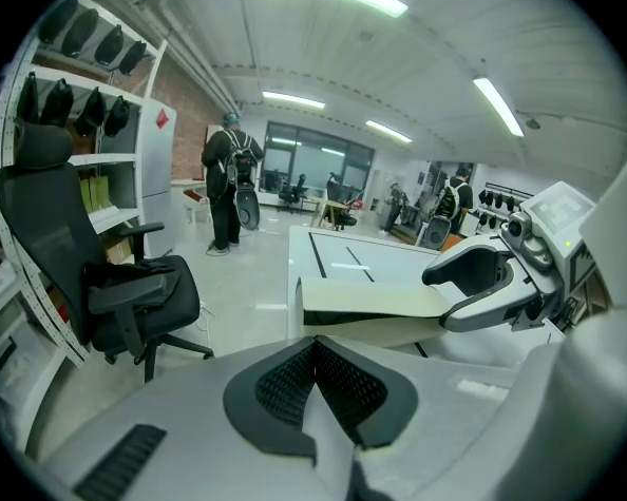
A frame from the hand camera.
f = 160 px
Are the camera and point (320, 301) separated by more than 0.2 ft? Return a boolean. True
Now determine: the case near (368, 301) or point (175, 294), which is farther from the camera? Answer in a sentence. Given the case near (368, 301) and point (175, 294), the farther one from the lens is point (175, 294).
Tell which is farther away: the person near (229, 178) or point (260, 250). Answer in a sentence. Between the person near (229, 178) and point (260, 250), the more distant from the lens is point (260, 250).
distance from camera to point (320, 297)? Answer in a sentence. The distance from the camera to point (320, 297) is 0.4 ft.
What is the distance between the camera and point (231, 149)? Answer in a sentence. The depth of point (231, 149) is 4.3 ft.
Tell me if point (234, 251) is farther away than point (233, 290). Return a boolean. True
